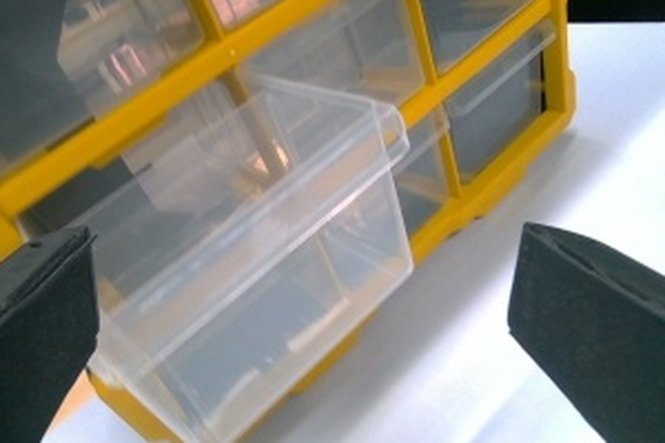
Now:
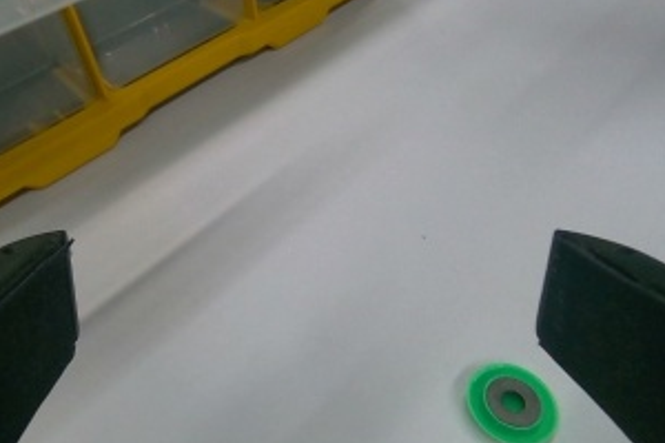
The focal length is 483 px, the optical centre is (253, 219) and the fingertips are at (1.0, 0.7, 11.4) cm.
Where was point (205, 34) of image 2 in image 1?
[417, 222]
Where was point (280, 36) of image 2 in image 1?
[487, 206]
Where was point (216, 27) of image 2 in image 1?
[426, 212]
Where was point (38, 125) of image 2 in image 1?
[293, 334]
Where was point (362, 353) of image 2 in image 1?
out of view
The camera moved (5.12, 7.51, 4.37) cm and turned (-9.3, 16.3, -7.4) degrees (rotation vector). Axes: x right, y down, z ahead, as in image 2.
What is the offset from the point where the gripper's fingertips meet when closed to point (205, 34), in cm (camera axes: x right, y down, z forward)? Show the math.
In image 1: (417, 222)
Lens distortion: small
Without the rotation = (417, 222) rotated by (9.3, -16.3, 7.4) degrees = (278, 156)
Parallax in y = 156 − 34 = 122 px
Pixels from centre = 156 − 219 = -63 px
Depth = (focal length × move down − pixels from centre × move ahead) ÷ parallax = (483 × 7.51 − (-63) × 4.37) ÷ 122 = (3627.33 − (-275.31)) ÷ 122 = 3902.64 ÷ 122 = 32.0 cm
Right of the camera = (x − centre x) × depth ÷ focal length = (205 − 253) × 32.0 ÷ 483 = -3.2 cm
Down from the camera = (y − centre y) × depth ÷ focal length = (34 − 219) × 32.0 ÷ 483 = -12.3 cm
Offset = (right, down, depth) − fingertips = (-3.2, -12.3, 32.0) − (1.0, 0.7, 11.4) = (-4.2, -13.0, 20.6) cm
Between the fingers? no
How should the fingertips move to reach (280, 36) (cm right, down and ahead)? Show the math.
In image 1: (487, 206)
Lens distortion: small
Without the rotation = (487, 206) rotated by (9.3, -16.3, 7.4) degrees = (341, 151)
Parallax in y = 151 − 36 = 115 px
Pixels from centre = 151 − 219 = -68 px
Depth = (focal length × move down − pixels from centre × move ahead) ÷ parallax = (483 × 7.51 − (-68) × 4.37) ÷ 115 = (3627.33 − (-297.16)) ÷ 115 = 3924.49 ÷ 115 = 34.1 cm
Right of the camera = (x − centre x) × depth ÷ focal length = (280 − 253) × 34.1 ÷ 483 = 1.9 cm
Down from the camera = (y − centre y) × depth ÷ focal length = (36 − 219) × 34.1 ÷ 483 = -12.9 cm
Offset = (right, down, depth) − fingertips = (1.9, -12.9, 34.1) − (1.0, 0.7, 11.4) = (0.9, -13.6, 22.7) cm
Between the fingers? no
